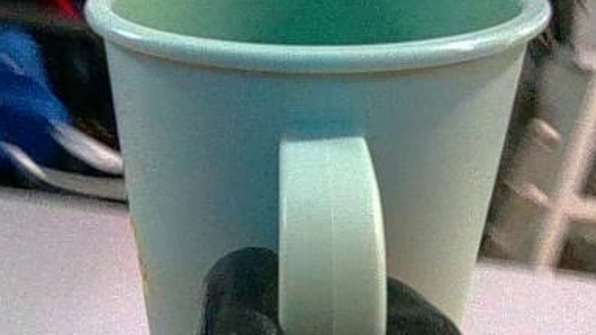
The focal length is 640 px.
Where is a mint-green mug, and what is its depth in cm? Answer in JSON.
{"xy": [315, 105], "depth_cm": 9.5}
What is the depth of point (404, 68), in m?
0.092
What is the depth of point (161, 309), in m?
0.139
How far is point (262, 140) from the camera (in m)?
0.100
